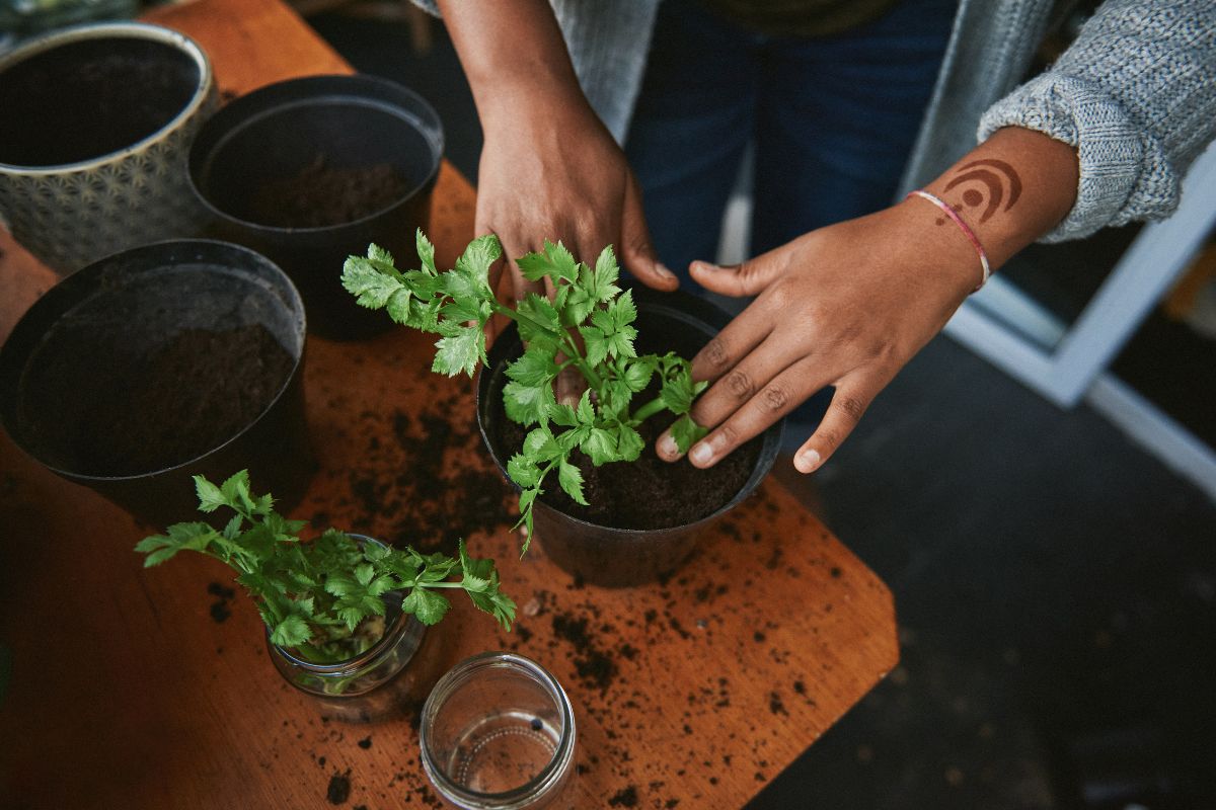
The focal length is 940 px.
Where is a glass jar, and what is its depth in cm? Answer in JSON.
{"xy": [364, 670], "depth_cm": 47.0}
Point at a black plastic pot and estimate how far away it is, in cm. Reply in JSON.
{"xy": [610, 541], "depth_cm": 48.0}
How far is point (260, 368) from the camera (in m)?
0.537
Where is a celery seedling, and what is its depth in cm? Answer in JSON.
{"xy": [324, 576], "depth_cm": 46.6}
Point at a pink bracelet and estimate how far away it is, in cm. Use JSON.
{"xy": [965, 230], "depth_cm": 52.5}
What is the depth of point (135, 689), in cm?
50.9
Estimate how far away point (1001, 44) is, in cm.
62.6
